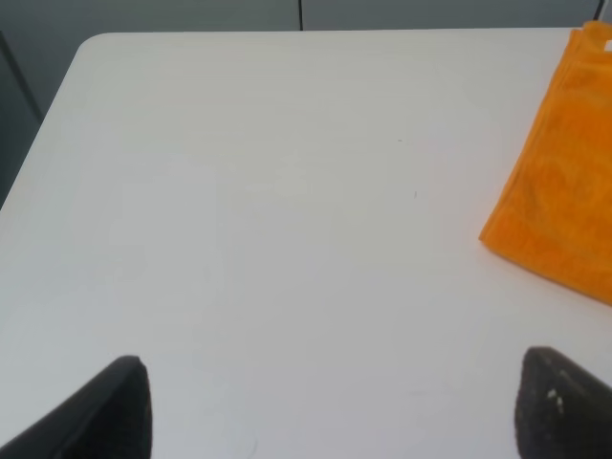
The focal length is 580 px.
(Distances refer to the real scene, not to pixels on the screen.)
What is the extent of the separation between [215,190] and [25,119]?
22.51 inches

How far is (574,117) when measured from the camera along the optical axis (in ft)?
1.682

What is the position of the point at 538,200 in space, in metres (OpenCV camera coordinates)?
(0.183, -0.021, 0.458)

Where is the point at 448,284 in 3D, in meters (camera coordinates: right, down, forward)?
(0.109, 0.044, 0.444)

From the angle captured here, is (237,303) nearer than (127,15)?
Yes

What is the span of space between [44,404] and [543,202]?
0.390 meters

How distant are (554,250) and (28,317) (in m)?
0.394

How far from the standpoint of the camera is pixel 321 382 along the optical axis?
39.6cm

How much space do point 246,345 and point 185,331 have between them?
47 mm

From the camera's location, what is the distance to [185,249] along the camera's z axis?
470 millimetres

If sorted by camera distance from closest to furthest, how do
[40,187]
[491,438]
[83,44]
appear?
[491,438]
[40,187]
[83,44]

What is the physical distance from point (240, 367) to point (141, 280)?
0.110 m

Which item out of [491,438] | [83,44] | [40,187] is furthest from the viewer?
[83,44]

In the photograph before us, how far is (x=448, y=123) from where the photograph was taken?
0.563m

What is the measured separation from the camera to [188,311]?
0.433 m

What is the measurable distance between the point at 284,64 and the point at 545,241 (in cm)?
33.2

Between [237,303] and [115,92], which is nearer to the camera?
[237,303]

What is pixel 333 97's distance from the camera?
59.2cm

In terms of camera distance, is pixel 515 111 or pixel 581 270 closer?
pixel 581 270

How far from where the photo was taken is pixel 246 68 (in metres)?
0.625

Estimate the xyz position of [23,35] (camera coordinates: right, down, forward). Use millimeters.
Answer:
(-393, -267, 820)

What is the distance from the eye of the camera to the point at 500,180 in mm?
514

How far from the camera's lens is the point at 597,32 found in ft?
1.967
